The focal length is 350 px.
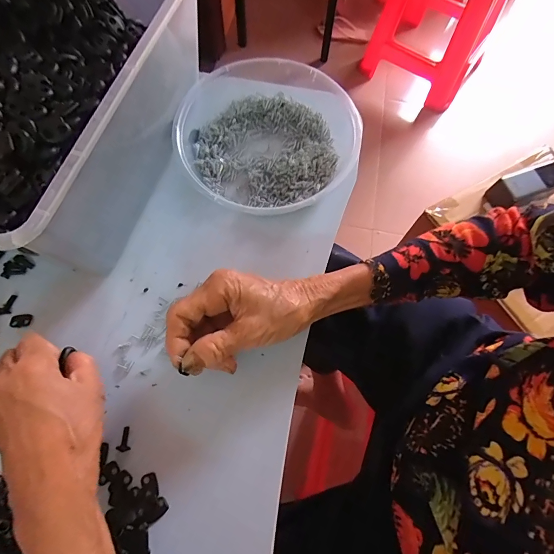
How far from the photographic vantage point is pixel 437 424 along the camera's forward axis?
33.7cm

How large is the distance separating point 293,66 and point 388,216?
1.30m

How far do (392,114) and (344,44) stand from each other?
38.8 cm

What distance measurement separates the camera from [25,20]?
0.32 meters

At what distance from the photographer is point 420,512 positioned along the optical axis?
1.076 feet

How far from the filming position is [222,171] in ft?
1.22

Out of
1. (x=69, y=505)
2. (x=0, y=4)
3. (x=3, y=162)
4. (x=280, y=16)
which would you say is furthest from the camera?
(x=280, y=16)

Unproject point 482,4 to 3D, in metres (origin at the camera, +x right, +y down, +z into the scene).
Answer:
(0.661, -0.875, 1.110)

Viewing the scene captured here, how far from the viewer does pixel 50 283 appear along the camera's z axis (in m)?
0.34

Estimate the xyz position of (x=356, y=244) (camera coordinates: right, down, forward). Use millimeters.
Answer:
(267, -108, 1165)

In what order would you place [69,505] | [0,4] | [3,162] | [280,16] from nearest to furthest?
[69,505] → [3,162] → [0,4] → [280,16]

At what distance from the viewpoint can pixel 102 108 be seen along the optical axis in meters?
0.23

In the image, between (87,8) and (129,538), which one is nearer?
(129,538)

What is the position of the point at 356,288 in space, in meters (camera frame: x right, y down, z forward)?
(0.069, 0.010, 0.299)

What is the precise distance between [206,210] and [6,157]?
0.17 meters

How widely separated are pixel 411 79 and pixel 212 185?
129.9 centimetres

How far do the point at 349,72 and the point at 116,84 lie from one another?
1480mm

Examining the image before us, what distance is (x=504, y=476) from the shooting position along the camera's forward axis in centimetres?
25.1

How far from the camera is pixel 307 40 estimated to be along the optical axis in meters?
1.52

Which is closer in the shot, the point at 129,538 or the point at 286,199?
the point at 129,538

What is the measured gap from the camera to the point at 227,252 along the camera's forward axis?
365 millimetres

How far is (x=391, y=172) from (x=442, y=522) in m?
1.42
